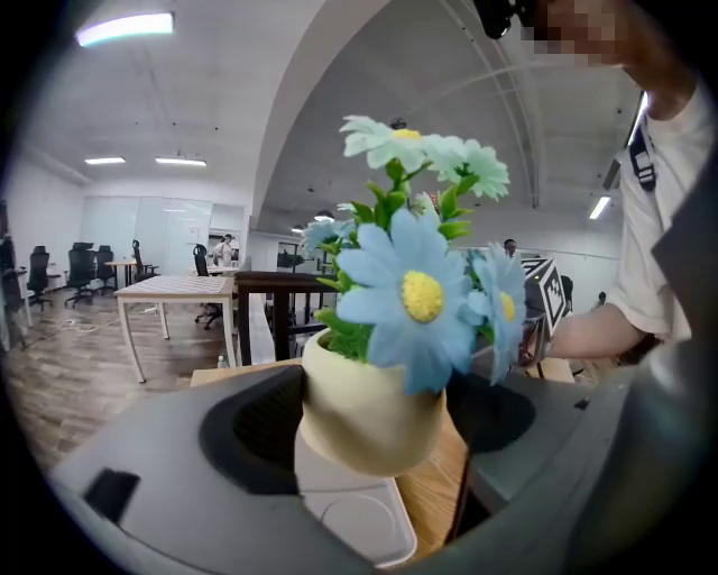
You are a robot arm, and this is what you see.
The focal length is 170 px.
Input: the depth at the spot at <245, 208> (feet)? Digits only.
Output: 12.0
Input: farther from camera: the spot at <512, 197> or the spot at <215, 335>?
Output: spot at <512, 197>
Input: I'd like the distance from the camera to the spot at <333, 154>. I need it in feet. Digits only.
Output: 9.7
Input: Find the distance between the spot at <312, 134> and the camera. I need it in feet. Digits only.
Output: 7.7
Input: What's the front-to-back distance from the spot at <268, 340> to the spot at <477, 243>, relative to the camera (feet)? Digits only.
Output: 10.6
